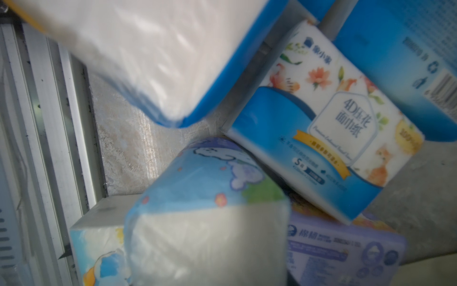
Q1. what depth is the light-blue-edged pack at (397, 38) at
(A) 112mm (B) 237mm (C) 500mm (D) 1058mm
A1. (A) 112mm

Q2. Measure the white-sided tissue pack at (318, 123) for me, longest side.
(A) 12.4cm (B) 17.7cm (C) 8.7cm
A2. (A) 12.4cm

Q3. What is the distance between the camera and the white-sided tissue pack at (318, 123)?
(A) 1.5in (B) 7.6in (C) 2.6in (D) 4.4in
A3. (D) 4.4in

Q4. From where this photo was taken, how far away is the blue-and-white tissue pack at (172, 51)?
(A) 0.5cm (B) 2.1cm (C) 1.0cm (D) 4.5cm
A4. (D) 4.5cm

